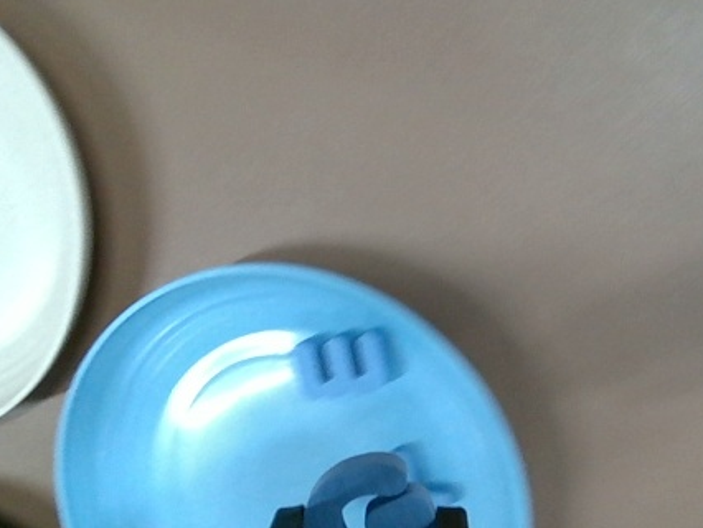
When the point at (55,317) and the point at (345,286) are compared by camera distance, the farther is the point at (55,317).
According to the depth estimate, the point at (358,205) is 25cm from the camera.
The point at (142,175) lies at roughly 28cm from the camera.
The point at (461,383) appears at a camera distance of 24cm.
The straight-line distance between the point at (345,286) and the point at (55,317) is 13cm.
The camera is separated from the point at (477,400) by 23cm.
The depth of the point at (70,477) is 28cm.
